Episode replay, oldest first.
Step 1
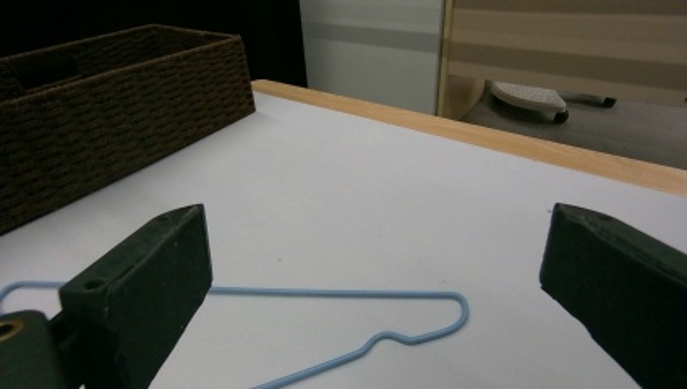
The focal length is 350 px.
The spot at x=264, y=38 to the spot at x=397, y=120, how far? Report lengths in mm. 1062
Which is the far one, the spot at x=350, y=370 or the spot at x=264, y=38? spot at x=264, y=38
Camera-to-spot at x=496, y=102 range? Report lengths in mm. 1820
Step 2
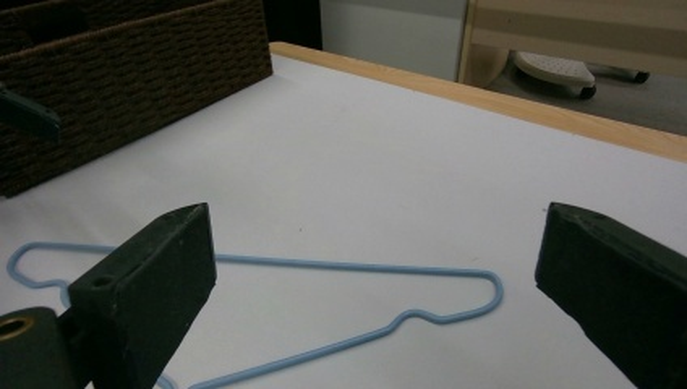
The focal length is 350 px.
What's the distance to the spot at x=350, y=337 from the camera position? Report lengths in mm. 222
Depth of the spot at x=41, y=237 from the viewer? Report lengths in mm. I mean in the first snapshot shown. 356
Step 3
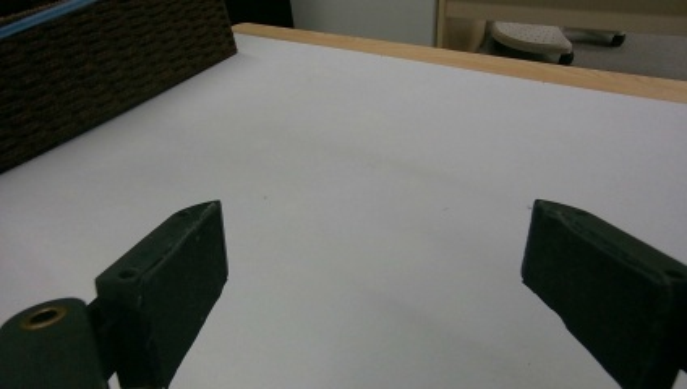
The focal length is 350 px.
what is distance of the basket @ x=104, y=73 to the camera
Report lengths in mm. 389
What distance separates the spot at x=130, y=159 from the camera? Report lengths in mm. 344
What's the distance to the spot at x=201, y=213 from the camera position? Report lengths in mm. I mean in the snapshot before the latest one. 85
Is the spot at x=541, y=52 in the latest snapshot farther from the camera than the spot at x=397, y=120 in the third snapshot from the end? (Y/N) Y.
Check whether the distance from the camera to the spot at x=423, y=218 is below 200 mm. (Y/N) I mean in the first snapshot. N.
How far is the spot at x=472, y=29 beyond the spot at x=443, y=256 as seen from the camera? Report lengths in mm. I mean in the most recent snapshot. 1316
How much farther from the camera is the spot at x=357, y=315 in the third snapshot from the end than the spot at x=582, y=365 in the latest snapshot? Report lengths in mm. 93
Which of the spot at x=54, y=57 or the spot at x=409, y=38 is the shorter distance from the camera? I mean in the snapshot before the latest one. spot at x=54, y=57
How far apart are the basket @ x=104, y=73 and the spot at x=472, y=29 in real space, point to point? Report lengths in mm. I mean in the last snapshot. 1538
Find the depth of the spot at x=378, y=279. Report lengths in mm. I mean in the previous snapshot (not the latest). 253
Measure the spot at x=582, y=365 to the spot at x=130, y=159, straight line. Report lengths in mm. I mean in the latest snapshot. 387
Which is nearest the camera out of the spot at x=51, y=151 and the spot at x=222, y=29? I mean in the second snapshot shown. spot at x=51, y=151
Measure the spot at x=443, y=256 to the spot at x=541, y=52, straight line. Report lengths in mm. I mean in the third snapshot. 1645
